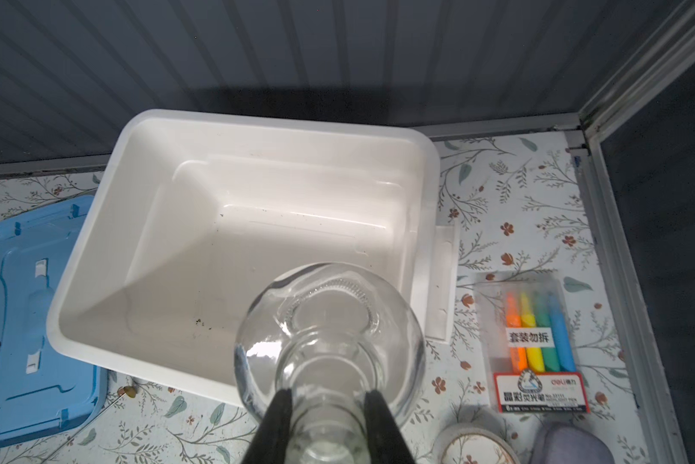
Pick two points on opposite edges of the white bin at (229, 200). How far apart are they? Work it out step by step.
True size: about 23.7 cm
Edge pixels: (231, 402), (252, 117)
Size in pixels = sqrt((252 - 231)^2 + (402 - 117)^2) = 286 px
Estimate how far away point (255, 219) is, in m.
0.443
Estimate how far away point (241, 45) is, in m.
0.346
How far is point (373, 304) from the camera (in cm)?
10.8
